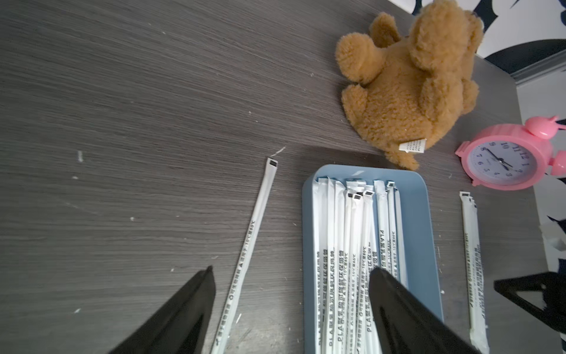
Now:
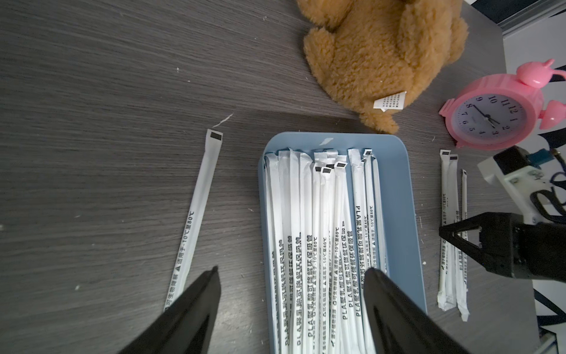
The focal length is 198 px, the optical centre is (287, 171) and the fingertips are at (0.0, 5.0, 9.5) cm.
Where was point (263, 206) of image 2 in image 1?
[307, 221]
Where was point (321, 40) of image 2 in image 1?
[356, 94]
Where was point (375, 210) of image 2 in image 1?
[397, 235]
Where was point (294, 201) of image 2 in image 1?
[330, 221]
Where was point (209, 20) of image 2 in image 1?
[273, 76]
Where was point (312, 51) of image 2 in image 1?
[349, 101]
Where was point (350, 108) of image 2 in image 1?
[377, 146]
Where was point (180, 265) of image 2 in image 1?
[242, 262]
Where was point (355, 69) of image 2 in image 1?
[384, 118]
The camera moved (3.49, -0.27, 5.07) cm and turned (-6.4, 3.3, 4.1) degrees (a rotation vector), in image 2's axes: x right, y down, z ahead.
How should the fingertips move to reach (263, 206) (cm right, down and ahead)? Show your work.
In image 1: (307, 221)
Lens distortion: small
With the camera's turn undone = (307, 221) rotated by (6.4, -3.3, -4.1) degrees = (298, 197)
Disparity in x = 298 - 263 = 35 px
Pixels from centre = 298 - 287 = 11 px
Depth = (focal length * move right - pixels from centre * move ahead) / disparity = (198 * 3.49 - 11 * 5.07) / 35 = (691.02 - 55.77) / 35 = 635.25 / 35 = 18.1 cm
Right of the camera ~ -2.1 cm
Down from the camera ~ 3.0 cm
Offset = (right, down, depth) - fingertips = (-2.1, 3.0, 18.1) - (0.0, 5.0, 9.5) = (-2.1, -2.0, 8.6) cm
Between the fingers? no
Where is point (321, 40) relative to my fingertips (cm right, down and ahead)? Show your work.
In image 1: (356, 94)
Lens distortion: small
With the camera's turn undone = (356, 94) rotated by (6.4, -3.3, -4.1) degrees = (340, 64)
Disparity in y = 64 - 40 = 24 px
Pixels from centre = 64 - 171 = -107 px
Depth = (focal length * move down - pixels from centre * move ahead) / disparity = (198 * (-0.27) - (-107) * 5.07) / 24 = (-53.46 - (-542.49)) / 24 = 489.03 / 24 = 20.4 cm
Right of the camera ~ 3.5 cm
Down from the camera ~ -12.6 cm
Offset = (right, down, depth) - fingertips = (3.5, -12.6, 20.4) - (0.0, 5.0, 9.5) = (3.5, -17.6, 10.9) cm
Between the fingers? no
